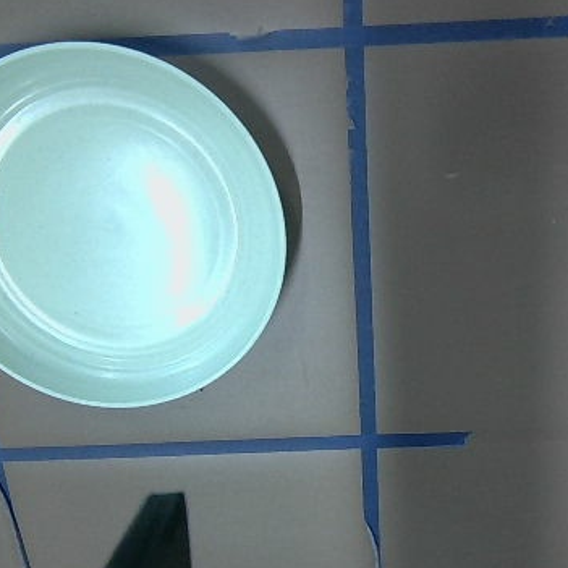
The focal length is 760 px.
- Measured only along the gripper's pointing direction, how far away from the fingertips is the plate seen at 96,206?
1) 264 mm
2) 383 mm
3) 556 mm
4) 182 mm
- 1
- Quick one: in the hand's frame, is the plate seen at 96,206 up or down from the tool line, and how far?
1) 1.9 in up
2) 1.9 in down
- 1
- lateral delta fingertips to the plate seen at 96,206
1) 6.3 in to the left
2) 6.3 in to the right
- 1
